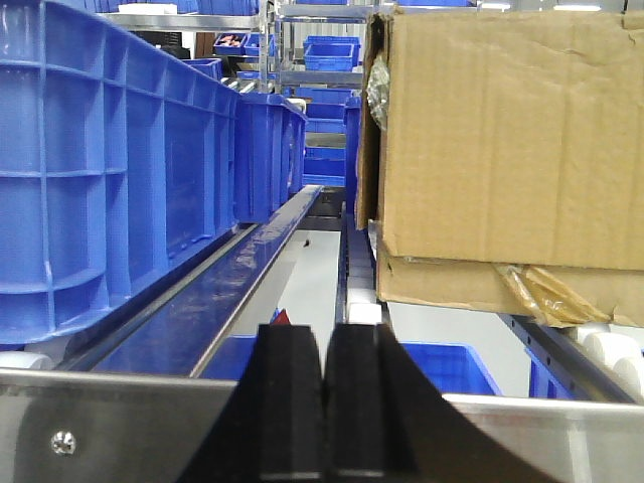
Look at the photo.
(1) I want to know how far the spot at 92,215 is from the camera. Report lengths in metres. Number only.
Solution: 0.275
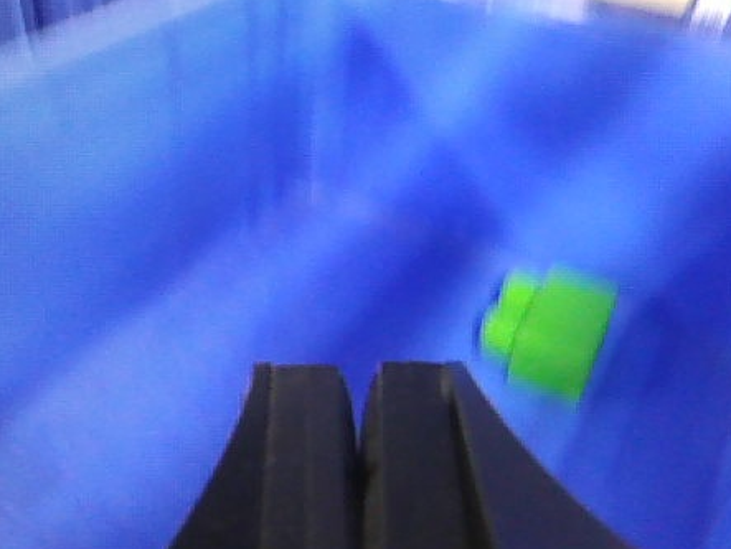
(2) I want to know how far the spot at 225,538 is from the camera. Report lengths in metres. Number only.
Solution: 0.080
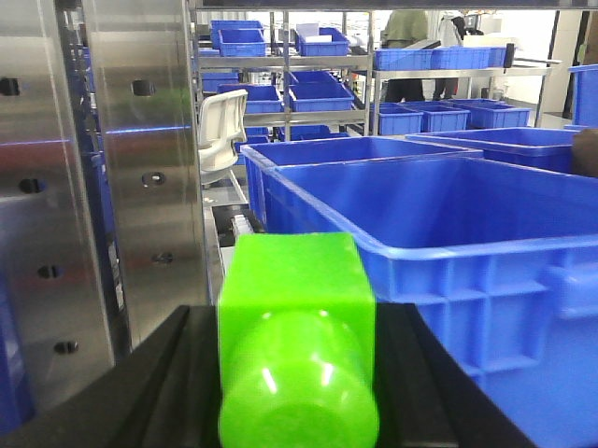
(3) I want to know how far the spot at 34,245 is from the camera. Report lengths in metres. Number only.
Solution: 0.236
